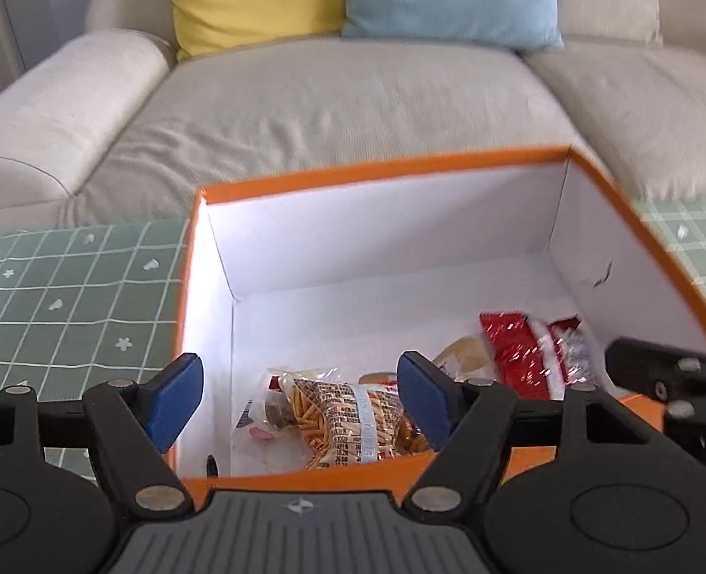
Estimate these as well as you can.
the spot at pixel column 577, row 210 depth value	0.35 m
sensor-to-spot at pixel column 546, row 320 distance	0.36 m
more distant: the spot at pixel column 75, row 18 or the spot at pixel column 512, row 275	the spot at pixel column 75, row 18
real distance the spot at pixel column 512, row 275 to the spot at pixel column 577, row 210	0.08 m
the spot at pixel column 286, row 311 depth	0.38 m
